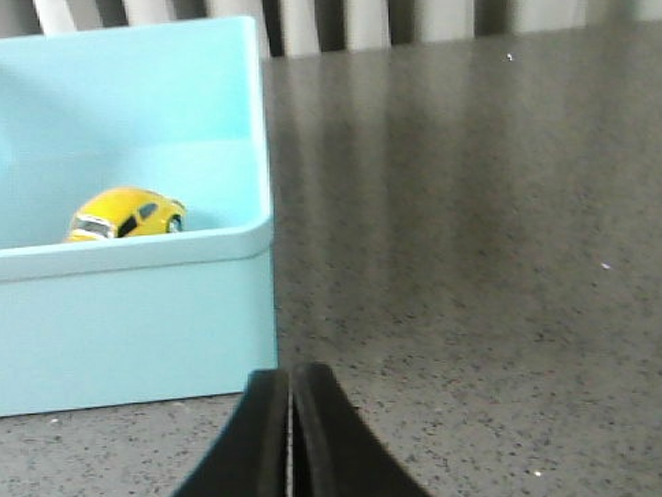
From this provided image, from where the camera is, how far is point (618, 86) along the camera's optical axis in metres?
0.623

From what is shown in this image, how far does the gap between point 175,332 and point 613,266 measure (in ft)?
0.858

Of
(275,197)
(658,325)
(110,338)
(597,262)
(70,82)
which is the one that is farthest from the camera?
(70,82)

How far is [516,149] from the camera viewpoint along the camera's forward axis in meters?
0.539

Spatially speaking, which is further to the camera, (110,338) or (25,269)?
(110,338)

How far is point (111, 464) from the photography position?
30.6cm

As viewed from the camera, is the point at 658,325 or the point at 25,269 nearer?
the point at 25,269

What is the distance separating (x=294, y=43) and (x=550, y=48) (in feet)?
0.891

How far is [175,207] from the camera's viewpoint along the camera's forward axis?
44.9 cm

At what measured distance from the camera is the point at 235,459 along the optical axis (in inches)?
3.25

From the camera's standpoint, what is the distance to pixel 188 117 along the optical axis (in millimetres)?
567

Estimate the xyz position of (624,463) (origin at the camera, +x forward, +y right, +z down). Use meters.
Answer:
(0.294, 0.125, 0.091)

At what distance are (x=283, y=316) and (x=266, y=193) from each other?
0.361ft

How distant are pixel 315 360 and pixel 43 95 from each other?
34.7 centimetres

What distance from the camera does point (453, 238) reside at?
0.443 metres

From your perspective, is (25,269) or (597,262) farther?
(597,262)

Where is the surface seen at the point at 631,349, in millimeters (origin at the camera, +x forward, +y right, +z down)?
(350, 152, 51)

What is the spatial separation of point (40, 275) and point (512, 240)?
0.287 metres

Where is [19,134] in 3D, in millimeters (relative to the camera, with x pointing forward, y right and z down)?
(557, -262, -96)

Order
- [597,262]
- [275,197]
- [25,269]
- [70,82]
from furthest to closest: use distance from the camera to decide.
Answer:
[70,82], [275,197], [597,262], [25,269]

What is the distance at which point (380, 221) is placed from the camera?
46.5cm

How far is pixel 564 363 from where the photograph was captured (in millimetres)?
345

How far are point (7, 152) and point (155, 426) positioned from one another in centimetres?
34.5
